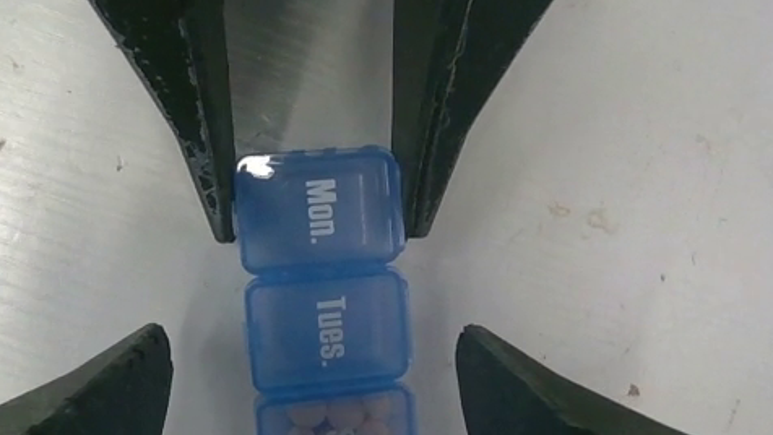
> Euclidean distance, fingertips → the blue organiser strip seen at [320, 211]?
roughly 0.030 m
